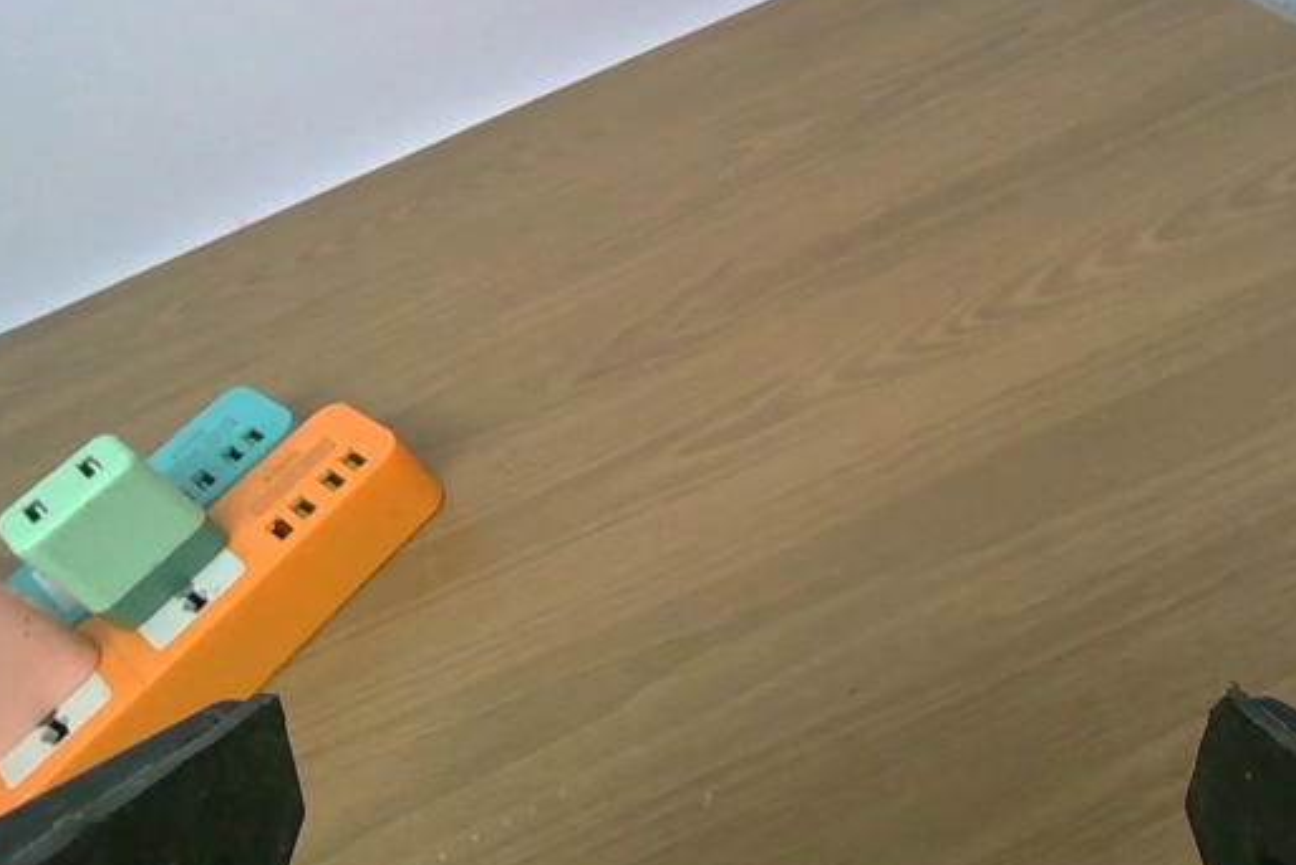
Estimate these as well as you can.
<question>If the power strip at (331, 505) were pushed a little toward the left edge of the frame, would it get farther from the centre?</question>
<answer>Yes</answer>
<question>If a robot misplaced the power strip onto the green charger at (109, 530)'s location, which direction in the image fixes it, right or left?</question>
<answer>Right</answer>
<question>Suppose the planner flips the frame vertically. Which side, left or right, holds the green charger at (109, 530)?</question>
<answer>Left</answer>
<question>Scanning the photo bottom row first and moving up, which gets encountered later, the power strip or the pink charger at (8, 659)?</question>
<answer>The power strip</answer>
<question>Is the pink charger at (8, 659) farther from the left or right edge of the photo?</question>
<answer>Right</answer>
